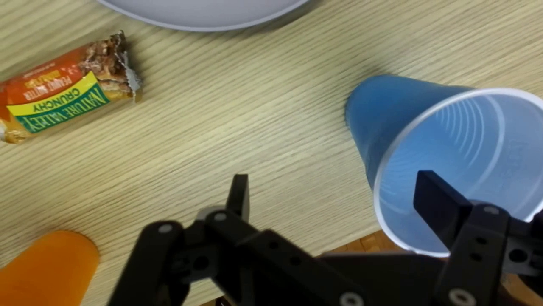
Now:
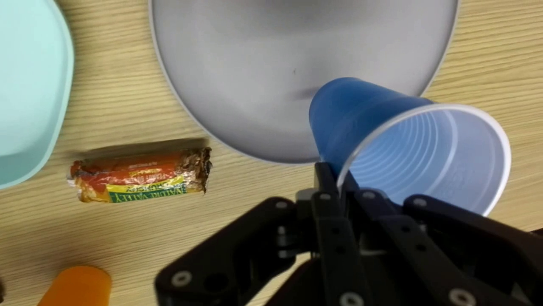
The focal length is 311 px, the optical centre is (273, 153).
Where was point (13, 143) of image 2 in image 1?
out of view
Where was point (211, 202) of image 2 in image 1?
[168, 119]
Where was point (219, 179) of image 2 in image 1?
[165, 84]
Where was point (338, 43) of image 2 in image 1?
out of view
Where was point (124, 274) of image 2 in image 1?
[106, 237]
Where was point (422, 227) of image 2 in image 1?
on the gripper
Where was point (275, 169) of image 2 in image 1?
[234, 50]
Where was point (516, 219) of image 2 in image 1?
out of view
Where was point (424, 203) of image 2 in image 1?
on the gripper
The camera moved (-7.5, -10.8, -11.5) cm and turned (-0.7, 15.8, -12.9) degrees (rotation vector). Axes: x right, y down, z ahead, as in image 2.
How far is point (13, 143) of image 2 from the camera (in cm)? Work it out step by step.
Match in image 1: out of view, so can't triangulate
Depth ≈ 26.2 cm
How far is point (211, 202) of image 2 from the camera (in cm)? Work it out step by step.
Match in image 1: (168, 119)
Lens distortion: small
Corrected for the turn = (168, 119) rotated by (0.7, -15.8, 12.9) degrees = (73, 73)
Shift in x = 73 - 211 = -138 px
Pixels from centre = 73 - 273 = -200 px
Depth = (focal length * move right - pixels from centre * move ahead) / shift = (311 * (-7.5) - (-200) * (-11.5)) / (-138) = (-2332.5 - 2300) / (-138) = -4632.5 / (-138) = 33.6 cm
